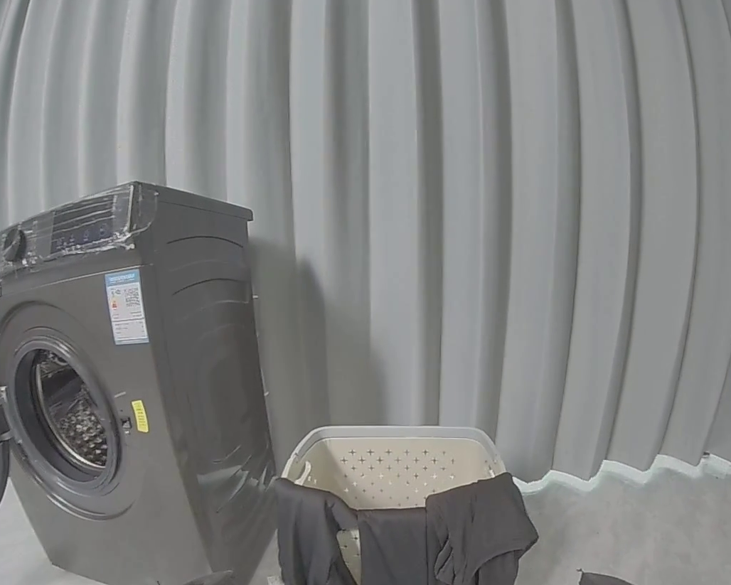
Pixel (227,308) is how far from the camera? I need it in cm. Around 78.2 cm.
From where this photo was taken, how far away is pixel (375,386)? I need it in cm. Depth: 110.6 cm.
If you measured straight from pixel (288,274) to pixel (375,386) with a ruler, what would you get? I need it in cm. I'd say 42.5 cm.
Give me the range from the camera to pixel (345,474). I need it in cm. Its depth is about 76.6 cm.
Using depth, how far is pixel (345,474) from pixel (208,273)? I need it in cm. 52.1 cm or so.
